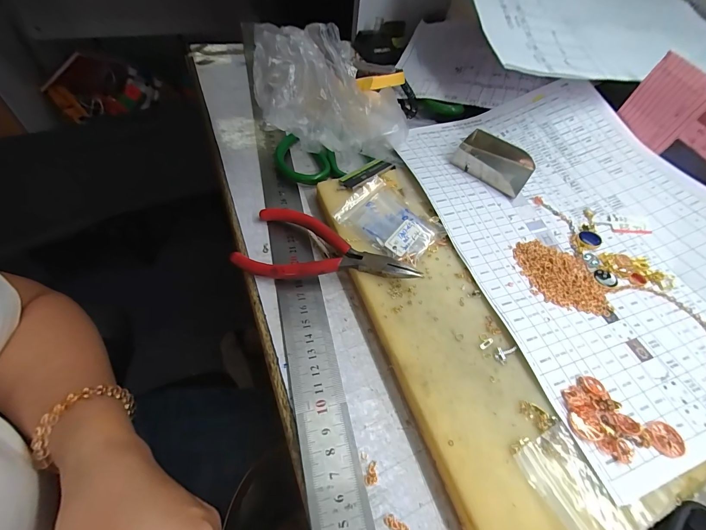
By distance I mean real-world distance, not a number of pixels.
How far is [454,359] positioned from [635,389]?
0.344 ft

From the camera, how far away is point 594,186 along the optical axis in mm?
277

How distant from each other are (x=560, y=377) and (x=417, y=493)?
10.2 cm

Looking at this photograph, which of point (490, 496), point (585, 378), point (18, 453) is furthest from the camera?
point (18, 453)

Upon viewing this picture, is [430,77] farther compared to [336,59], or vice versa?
[430,77]

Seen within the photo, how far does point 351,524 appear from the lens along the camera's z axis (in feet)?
0.492

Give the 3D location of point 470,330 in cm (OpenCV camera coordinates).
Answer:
(7.2, 4.0, 19.8)

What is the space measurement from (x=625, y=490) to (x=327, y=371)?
156mm

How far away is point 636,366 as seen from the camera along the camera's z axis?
0.193 meters

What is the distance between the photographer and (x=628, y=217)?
0.259m

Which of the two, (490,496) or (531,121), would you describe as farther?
(531,121)

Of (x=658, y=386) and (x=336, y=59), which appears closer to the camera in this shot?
(x=658, y=386)

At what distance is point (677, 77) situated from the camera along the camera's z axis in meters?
0.256

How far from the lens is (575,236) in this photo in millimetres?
249

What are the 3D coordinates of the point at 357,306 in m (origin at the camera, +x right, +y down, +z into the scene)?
(0.003, 0.028, 0.218)

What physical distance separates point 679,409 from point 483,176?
19.3 cm

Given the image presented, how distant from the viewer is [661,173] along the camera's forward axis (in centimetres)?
27.1

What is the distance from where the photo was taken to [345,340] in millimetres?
204

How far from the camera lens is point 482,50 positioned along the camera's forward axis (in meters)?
0.354

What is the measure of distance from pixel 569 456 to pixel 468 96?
321 mm

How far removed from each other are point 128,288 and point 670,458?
123.2 centimetres

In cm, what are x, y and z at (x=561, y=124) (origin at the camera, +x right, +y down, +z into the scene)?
(19.7, -13.3, 30.5)

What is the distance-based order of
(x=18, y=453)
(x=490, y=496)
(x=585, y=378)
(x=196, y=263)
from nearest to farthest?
(x=490, y=496), (x=585, y=378), (x=18, y=453), (x=196, y=263)
